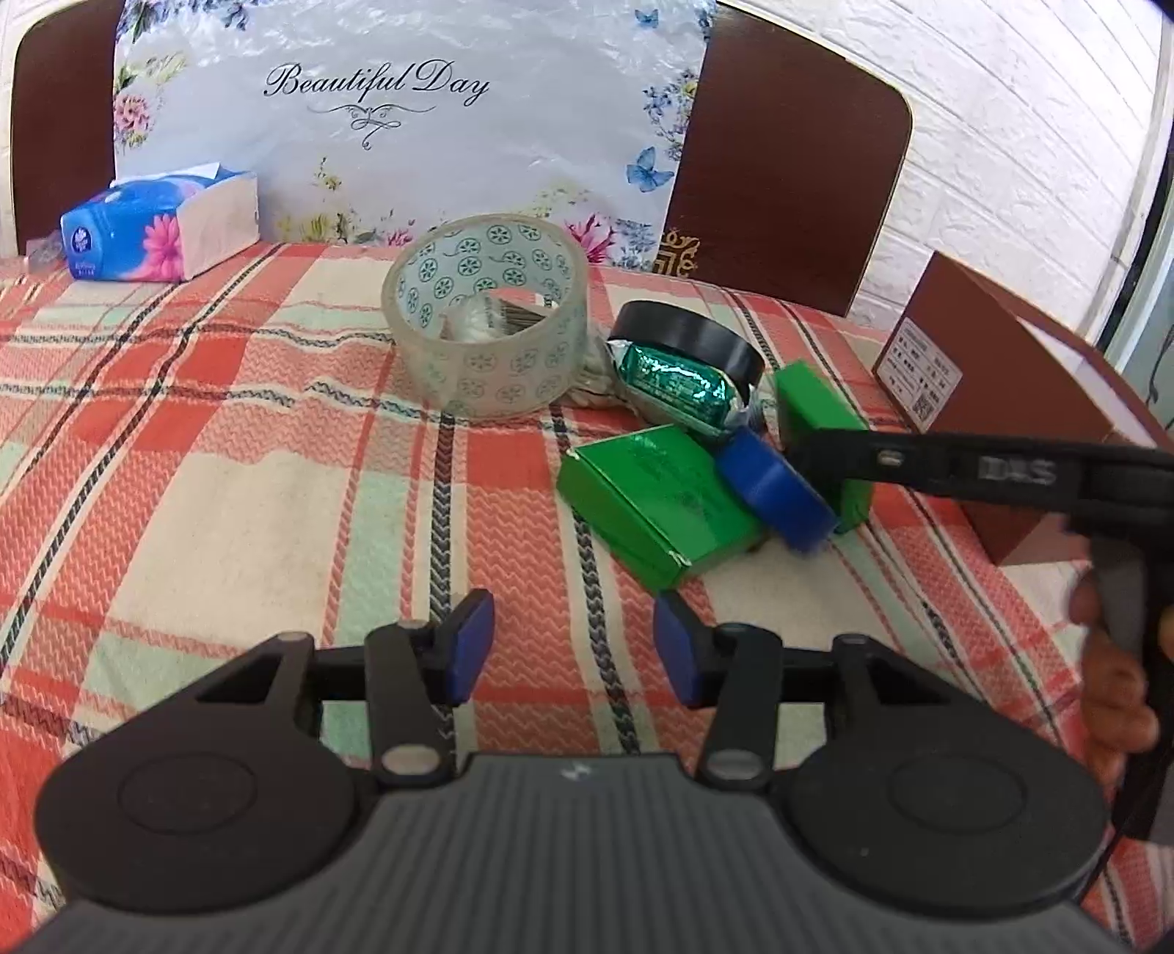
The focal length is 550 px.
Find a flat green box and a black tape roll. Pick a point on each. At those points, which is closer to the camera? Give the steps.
Flat green box: at (653, 507), depth ≈ 18.3 cm
Black tape roll: at (685, 341), depth ≈ 22.5 cm
Depths: 18.3 < 22.5
Answer: flat green box
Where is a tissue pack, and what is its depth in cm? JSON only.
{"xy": [157, 224], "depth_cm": 24.7}
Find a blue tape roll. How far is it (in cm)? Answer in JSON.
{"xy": [777, 487], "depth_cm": 19.0}
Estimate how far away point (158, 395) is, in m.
0.198
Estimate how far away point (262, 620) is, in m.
0.138
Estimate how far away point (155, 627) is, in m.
0.124
